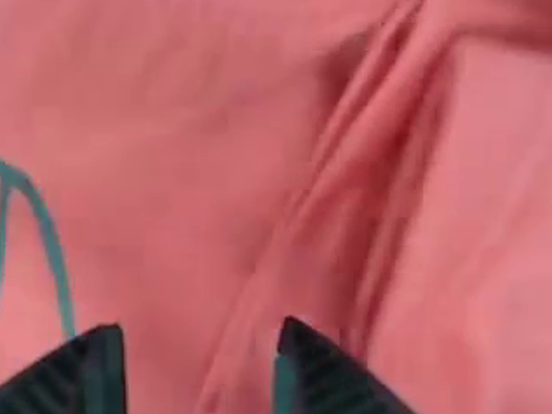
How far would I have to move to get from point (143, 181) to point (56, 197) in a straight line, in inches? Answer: 0.7 in
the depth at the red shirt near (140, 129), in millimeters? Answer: 136 mm
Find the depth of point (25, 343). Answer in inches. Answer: 5.7 in
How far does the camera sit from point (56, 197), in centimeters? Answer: 14.1 cm
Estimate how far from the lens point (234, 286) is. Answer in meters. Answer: 0.141 m
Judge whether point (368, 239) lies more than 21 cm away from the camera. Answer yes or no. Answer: no
